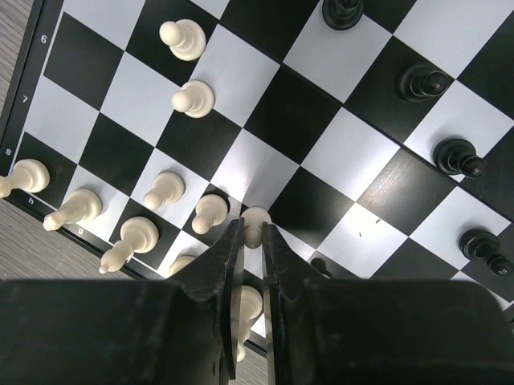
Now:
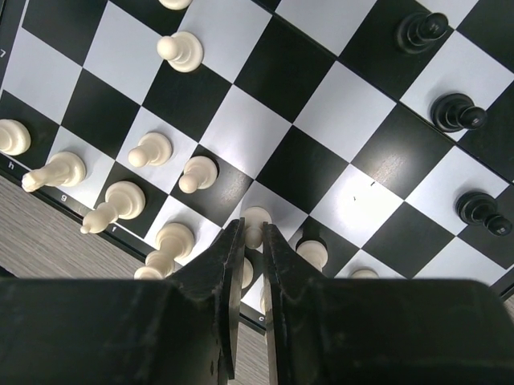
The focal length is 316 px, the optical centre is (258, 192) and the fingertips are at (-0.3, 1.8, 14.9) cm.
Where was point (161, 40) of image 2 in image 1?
[175, 95]
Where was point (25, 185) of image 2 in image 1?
[46, 226]
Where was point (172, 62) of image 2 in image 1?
[185, 112]
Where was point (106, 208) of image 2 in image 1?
[122, 246]
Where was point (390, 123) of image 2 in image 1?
[394, 165]
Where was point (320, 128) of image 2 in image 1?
[327, 170]
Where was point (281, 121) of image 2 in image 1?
[289, 162]
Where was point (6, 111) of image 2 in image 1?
[27, 152]
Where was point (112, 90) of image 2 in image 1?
[127, 132]
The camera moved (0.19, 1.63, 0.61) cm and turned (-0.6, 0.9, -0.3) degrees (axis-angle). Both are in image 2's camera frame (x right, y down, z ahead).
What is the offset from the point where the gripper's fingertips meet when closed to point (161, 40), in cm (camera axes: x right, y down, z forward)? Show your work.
In image 1: (175, 95)
Lens distortion: small
With the camera's turn undone = (175, 95) rotated by (0.6, -0.9, 0.3) degrees = (170, 90)
Disparity in y = 90 - 40 = 50 px
Pixels from centre = 90 - 192 = -102 px
Depth = (focal length · move down - pixels from centre · move ahead) / disparity = (316 · 1.63 - (-102) · 0.61) / 50 = (515.08 - (-62.22)) / 50 = 577.3 / 50 = 11.5 cm
Right of the camera = (x - centre x) · depth / focal length = (161 - 258) · 11.5 / 316 = -3.5 cm
Down from the camera = (y - centre y) · depth / focal length = (40 - 192) · 11.5 / 316 = -5.5 cm
From the fingertips = (right, down, depth) - fingertips = (-3.5, -5.5, 11.5) - (-0.3, 1.8, 14.9) = (-3.2, -7.3, -3.4) cm
Would closing now pinch that exact spot? no
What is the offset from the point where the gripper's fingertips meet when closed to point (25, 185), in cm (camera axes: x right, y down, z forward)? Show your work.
In image 1: (46, 226)
Lens distortion: small
With the camera's turn undone = (46, 226) rotated by (0.6, -0.9, 0.3) degrees = (39, 222)
Disparity in y = 222 - 185 = 37 px
Pixels from centre = 222 - 192 = 30 px
Depth = (focal length · move down - pixels from centre · move ahead) / disparity = (316 · 1.63 - 30 · 0.61) / 37 = (515.08 - 18.3) / 37 = 496.78 / 37 = 13.4 cm
Right of the camera = (x - centre x) · depth / focal length = (25 - 258) · 13.4 / 316 = -9.9 cm
Down from the camera = (y - centre y) · depth / focal length = (185 - 192) · 13.4 / 316 = -0.3 cm
From the fingertips = (right, down, depth) - fingertips = (-9.9, -0.3, 13.4) - (-0.3, 1.8, 14.9) = (-9.6, -2.1, -1.5) cm
Would closing now pinch that exact spot? no
